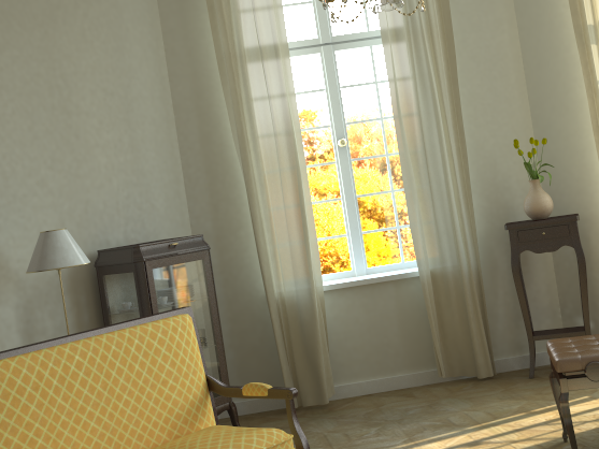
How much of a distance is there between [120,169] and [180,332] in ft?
8.28

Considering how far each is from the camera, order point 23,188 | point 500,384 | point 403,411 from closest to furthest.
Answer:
point 23,188
point 403,411
point 500,384

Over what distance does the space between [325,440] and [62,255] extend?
1993 millimetres

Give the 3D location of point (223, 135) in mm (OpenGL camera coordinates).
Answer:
(-571, 664, -7102)

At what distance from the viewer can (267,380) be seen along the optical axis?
715cm

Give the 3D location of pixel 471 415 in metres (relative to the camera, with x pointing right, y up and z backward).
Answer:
(1.09, -1.21, -6.12)

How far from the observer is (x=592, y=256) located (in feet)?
23.4

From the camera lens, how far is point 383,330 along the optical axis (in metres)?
7.22

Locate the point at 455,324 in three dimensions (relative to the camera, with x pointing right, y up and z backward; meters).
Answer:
(1.16, -0.74, -7.12)

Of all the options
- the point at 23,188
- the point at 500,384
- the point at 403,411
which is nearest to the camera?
the point at 23,188

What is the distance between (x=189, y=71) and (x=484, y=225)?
251 cm

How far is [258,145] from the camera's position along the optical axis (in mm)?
6981

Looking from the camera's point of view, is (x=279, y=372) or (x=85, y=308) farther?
(x=279, y=372)

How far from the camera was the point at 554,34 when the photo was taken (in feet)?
23.3

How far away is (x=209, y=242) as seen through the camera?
7100 millimetres

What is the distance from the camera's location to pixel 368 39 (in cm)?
753

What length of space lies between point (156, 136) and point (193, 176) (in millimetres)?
413

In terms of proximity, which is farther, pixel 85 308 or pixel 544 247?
pixel 544 247

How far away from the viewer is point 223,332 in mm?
7116

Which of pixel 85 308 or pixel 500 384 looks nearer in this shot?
pixel 85 308

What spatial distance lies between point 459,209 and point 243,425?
7.27ft

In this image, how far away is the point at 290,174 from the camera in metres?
6.92

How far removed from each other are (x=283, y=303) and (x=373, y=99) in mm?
1788
